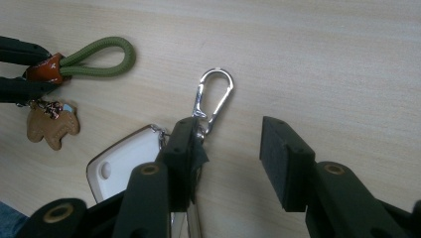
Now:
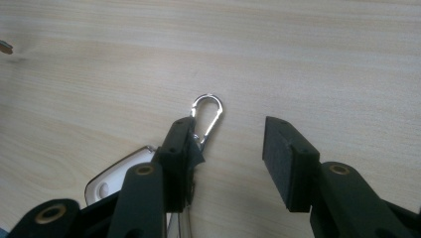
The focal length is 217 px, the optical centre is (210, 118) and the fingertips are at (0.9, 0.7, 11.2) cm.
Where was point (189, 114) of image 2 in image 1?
[196, 90]
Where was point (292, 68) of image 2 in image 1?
[313, 40]
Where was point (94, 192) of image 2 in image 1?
[96, 172]
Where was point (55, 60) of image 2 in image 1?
[44, 27]
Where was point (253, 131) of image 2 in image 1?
[266, 110]
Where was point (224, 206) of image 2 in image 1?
[233, 188]
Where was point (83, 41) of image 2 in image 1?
[74, 4]
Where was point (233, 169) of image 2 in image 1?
[243, 150]
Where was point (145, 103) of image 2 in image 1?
[147, 77]
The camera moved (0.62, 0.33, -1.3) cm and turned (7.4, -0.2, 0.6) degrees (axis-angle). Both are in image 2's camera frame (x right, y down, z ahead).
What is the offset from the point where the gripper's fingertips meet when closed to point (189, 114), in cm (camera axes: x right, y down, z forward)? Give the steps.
Same point in image 1: (196, 90)
Lens distortion: small
With the camera's turn undone = (196, 90) rotated by (-7.4, 0.2, -0.6) degrees = (197, 118)
Shift in x = 197 - 189 = 8 px, too small to triangulate
Depth by eye ≈ 16.4 cm
Right of the camera = (x - centre x) × depth / focal length = (189 - 210) × 16.4 / 217 = -1.6 cm
Down from the camera = (y - centre y) × depth / focal length = (114 - 118) × 16.4 / 217 = -0.3 cm
From the fingertips = (right, down, depth) - fingertips = (-1.6, -0.3, 16.4) - (0.9, 0.7, 11.2) = (-2.5, -1.0, 5.2) cm
Between the fingers? no
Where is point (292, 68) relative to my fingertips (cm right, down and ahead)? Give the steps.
Same point in image 1: (313, 40)
Lens distortion: small
With the camera's turn undone = (313, 40) rotated by (-7.4, 0.2, -0.6) degrees = (309, 69)
Shift in x = 309 - 292 = 17 px
Pixels from centre = 309 - 210 = 99 px
Depth = (focal length × move right - pixels from centre × move ahead) / shift = (217 × 0.62 - 99 × (-1.3)) / 17 = (134.54 - (-128.7)) / 17 = 263.24 / 17 = 15.5 cm
Right of the camera = (x - centre x) × depth / focal length = (292 - 210) × 15.5 / 217 = 5.9 cm
Down from the camera = (y - centre y) × depth / focal length = (68 - 118) × 15.5 / 217 = -3.6 cm
From the fingertips = (right, down, depth) - fingertips = (5.9, -3.6, 15.5) - (0.9, 0.7, 11.2) = (5.0, -4.3, 4.3) cm
Between the fingers? no
